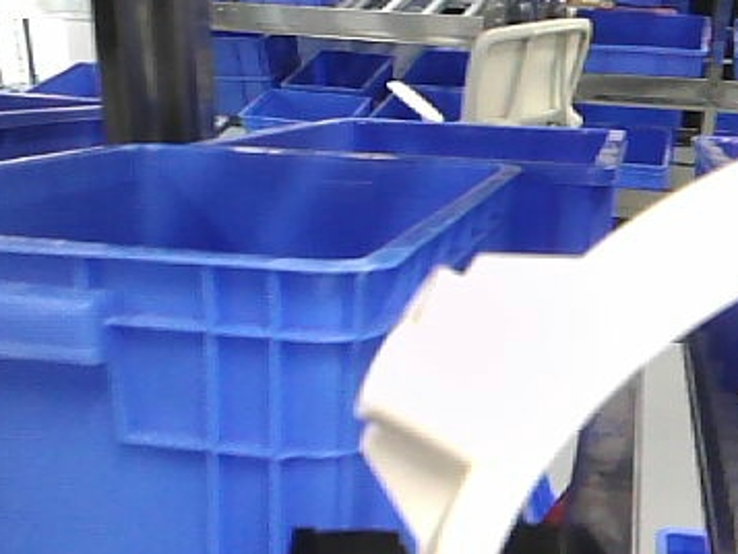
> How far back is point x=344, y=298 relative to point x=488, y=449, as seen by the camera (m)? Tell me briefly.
About 0.294 m further away.
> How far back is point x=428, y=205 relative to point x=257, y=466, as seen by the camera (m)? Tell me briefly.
About 0.357 m further away.
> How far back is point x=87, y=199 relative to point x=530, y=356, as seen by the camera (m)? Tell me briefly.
About 0.661 m further away.
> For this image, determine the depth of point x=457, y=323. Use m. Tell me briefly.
The camera is 0.113 m from point x=457, y=323.
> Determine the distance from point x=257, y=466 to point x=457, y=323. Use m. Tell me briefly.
Around 0.323 m.
